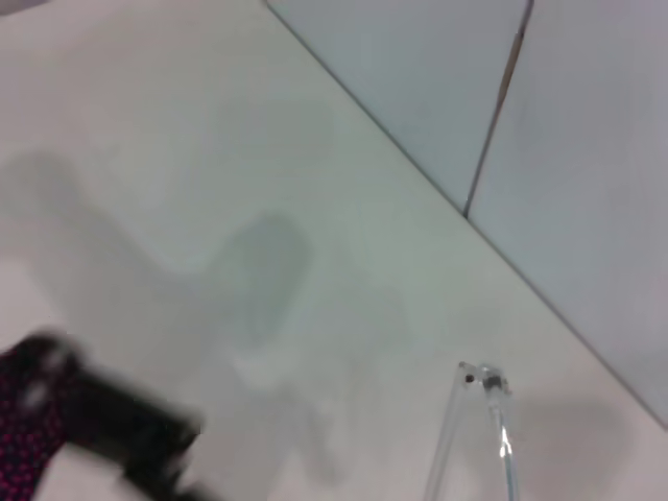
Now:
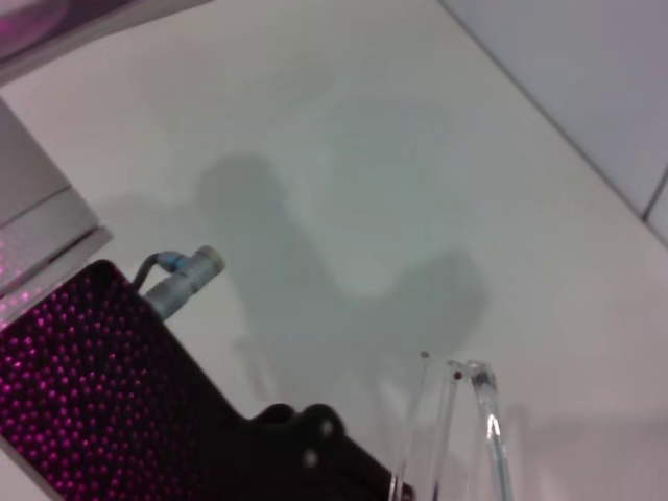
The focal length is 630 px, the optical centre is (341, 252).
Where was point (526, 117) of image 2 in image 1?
[358, 122]
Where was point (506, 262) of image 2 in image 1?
[342, 266]
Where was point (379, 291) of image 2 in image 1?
[215, 307]
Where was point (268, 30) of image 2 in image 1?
[93, 40]
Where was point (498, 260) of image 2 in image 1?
[334, 265]
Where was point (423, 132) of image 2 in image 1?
[258, 140]
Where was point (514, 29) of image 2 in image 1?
[339, 36]
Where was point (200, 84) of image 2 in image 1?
[17, 99]
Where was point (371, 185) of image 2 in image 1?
[205, 197]
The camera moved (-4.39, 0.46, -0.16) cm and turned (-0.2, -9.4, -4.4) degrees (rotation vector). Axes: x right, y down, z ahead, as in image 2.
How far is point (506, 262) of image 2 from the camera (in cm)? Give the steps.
In image 1: (342, 266)
Lens distortion: small
With the camera's turn undone = (342, 266) rotated by (0.2, 9.4, 4.4) degrees = (445, 268)
Parallax in x = 445 − 506 = -61 px
Pixels from centre = 445 − 341 = 104 px
Depth = (focal length × move right − pixels from centre × move ahead) ÷ parallax = (630 × (-4.39) − 104 × (-0.16)) ÷ (-61) = (-2765.7 − (-16.64)) ÷ (-61) = -2749.06 ÷ (-61) = 45.1 cm
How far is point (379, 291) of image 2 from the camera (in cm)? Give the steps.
In image 1: (215, 307)
Lens distortion: small
With the camera's turn undone = (215, 307) rotated by (0.2, 9.4, 4.4) degrees = (316, 298)
Parallax in x = 316 − 379 = -63 px
Pixels from centre = 316 − 341 = -25 px
Depth = (focal length × move right − pixels from centre × move ahead) ÷ parallax = (630 × (-4.39) − (-25) × (-0.16)) ÷ (-63) = (-2765.7 − 4) ÷ (-63) = -2769.7 ÷ (-63) = 44.0 cm
